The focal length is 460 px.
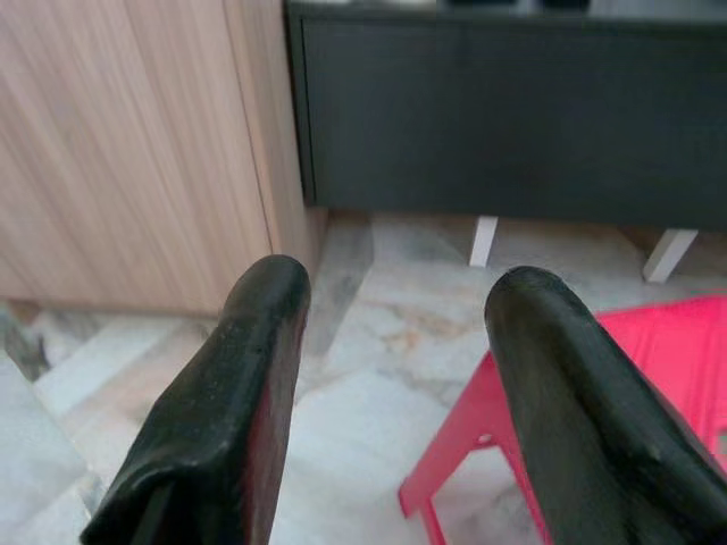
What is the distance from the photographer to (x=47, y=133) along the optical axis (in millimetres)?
601

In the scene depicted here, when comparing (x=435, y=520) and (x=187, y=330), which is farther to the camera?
(x=187, y=330)

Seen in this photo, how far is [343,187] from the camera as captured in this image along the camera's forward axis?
0.82 m

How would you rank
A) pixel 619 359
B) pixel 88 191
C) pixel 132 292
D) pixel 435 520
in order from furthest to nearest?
pixel 132 292, pixel 88 191, pixel 435 520, pixel 619 359

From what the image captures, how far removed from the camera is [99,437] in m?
0.76

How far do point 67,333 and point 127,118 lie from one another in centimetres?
54.8

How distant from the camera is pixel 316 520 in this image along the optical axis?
2.209 feet

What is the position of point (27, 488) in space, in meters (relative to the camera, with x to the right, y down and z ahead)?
(-0.524, 0.340, 0.704)

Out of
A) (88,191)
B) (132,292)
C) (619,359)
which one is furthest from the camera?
(132,292)

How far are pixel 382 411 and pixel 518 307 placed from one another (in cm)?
75.0

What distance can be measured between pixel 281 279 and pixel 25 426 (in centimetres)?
92.4

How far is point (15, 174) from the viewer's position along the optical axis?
0.66 meters

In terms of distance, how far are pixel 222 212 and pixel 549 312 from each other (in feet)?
2.13

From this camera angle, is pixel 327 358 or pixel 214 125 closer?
pixel 214 125

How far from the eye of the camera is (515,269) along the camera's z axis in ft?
0.34

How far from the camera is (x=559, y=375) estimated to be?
2.84 inches

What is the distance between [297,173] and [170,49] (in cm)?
30.4

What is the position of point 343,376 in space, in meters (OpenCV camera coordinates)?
(-0.044, 0.198, 0.850)

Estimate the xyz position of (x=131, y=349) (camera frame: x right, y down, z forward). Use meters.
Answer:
(-0.458, 0.155, 0.885)

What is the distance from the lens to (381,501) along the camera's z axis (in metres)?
0.69

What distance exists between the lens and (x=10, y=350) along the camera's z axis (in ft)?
2.89

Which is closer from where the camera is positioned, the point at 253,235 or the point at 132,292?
the point at 253,235

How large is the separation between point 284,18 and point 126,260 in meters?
0.46
